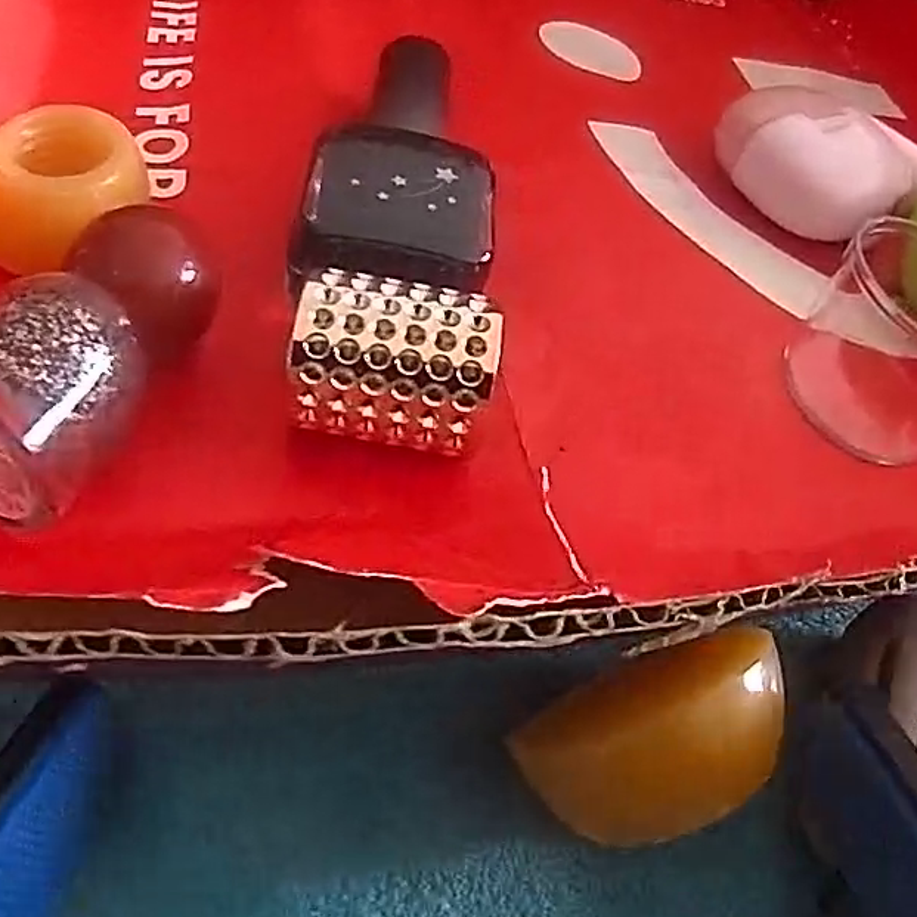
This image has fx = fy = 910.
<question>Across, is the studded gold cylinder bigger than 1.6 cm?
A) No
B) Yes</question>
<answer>B</answer>
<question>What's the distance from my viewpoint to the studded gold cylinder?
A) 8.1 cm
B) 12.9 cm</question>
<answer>B</answer>
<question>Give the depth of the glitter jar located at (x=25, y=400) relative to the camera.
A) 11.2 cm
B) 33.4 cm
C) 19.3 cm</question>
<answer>A</answer>
